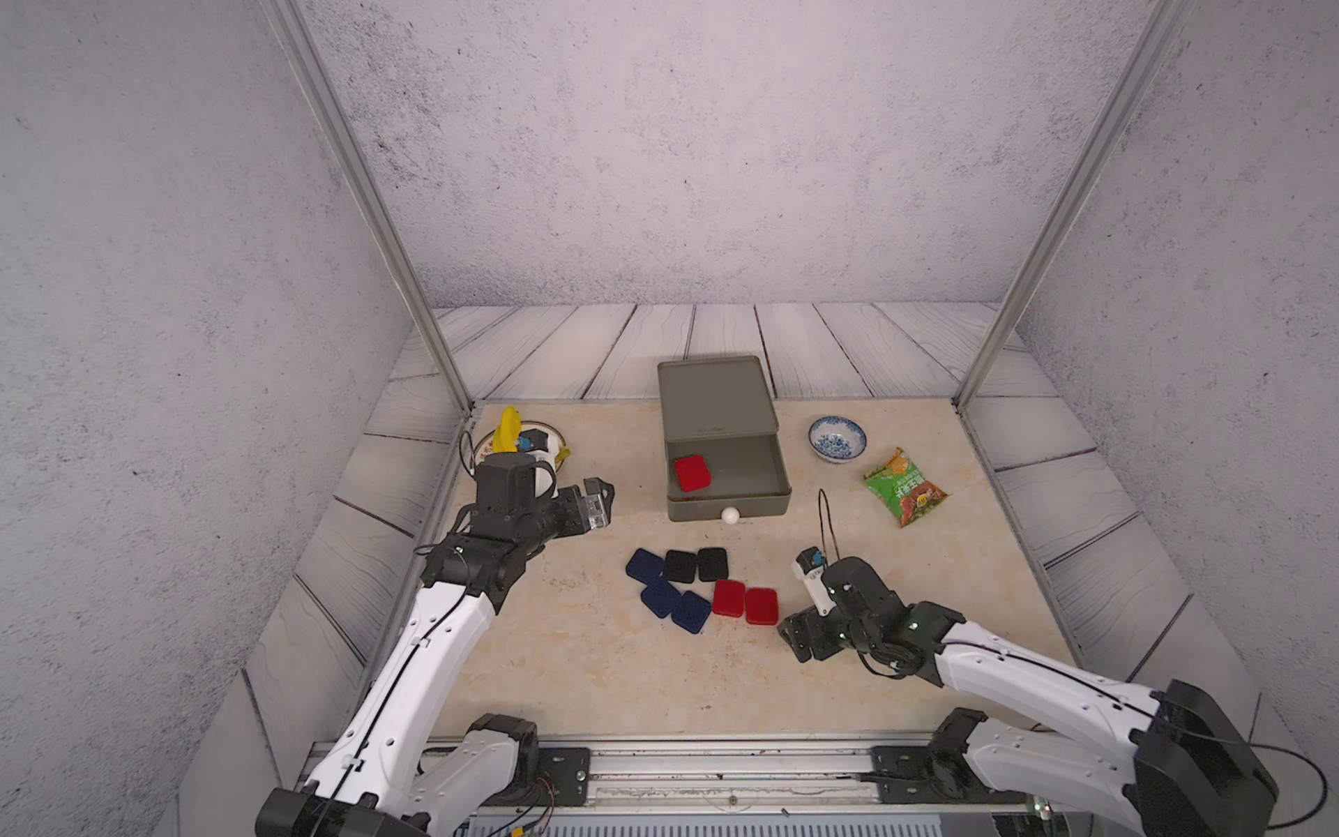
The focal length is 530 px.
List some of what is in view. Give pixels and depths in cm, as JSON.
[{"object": "blue white ceramic bowl", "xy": [838, 441], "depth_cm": 113.8}, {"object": "green snack packet", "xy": [899, 483], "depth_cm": 101.2}]
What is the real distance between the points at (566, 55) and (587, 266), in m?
0.34
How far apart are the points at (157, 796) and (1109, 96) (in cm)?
151.0
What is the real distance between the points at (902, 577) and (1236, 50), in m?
0.83
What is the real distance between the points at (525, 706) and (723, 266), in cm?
83.9
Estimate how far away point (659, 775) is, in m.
0.76
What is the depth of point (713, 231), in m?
0.97
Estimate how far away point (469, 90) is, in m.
0.79
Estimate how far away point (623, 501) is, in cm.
106.8
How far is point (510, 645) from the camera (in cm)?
87.9
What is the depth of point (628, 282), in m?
1.05
